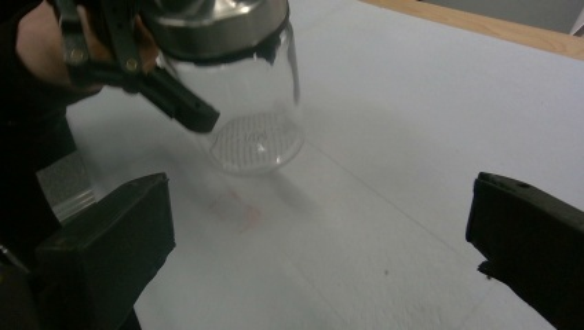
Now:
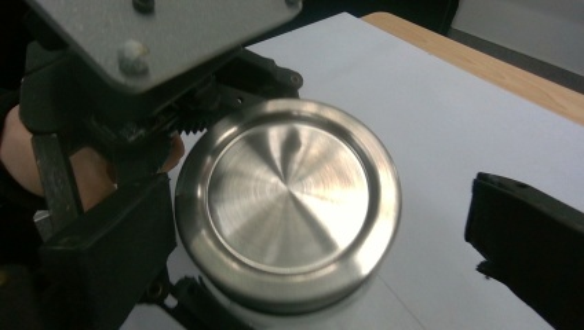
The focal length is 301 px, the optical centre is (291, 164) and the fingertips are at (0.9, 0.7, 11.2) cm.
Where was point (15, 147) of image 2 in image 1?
[30, 38]
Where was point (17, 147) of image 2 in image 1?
[32, 37]
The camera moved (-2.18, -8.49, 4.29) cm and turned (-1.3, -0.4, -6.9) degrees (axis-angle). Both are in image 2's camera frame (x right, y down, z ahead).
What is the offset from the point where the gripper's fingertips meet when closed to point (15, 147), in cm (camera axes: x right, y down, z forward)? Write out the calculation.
Same point in image 1: (30, 38)
Lens distortion: small
Corrected for the turn = (30, 38) rotated by (1.3, 0.4, 6.9) degrees = (48, 0)
Shift in y = 0 - 147 = -147 px
Pixels from centre = 0 - 164 = -164 px
Depth = (focal length * move down - pixels from centre * move ahead) / shift = (301 * (-8.49) - (-164) * 4.29) / (-147) = (-2555.49 - (-703.56)) / (-147) = -1851.93 / (-147) = 12.6 cm
Right of the camera ~ -11.7 cm
Down from the camera ~ -0.7 cm
Offset = (right, down, depth) - fingertips = (-11.7, -0.7, 12.6) - (0.9, 0.7, 11.2) = (-12.6, -1.4, 1.4) cm
Between the fingers? no
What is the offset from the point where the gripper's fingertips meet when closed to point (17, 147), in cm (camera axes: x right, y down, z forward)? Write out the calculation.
Same point in image 1: (32, 37)
Lens distortion: small
Corrected for the turn = (32, 37) rotated by (1.3, 0.4, 6.9) degrees = (50, -1)
Shift in y = -1 - 147 = -148 px
Pixels from centre = -1 - 164 = -165 px
Depth = (focal length * move down - pixels from centre * move ahead) / shift = (301 * (-8.49) - (-165) * 4.29) / (-148) = (-2555.49 - (-707.85)) / (-148) = -1847.64 / (-148) = 12.5 cm
Right of the camera = (x - centre x) * depth / focal length = (17 - 291) * 12.5 / 301 = -11.4 cm
Down from the camera = (y - centre y) * depth / focal length = (147 - 164) * 12.5 / 301 = -0.7 cm
Offset = (right, down, depth) - fingertips = (-11.4, -0.7, 12.5) - (0.9, 0.7, 11.2) = (-12.3, -1.4, 1.3) cm
Between the fingers? no
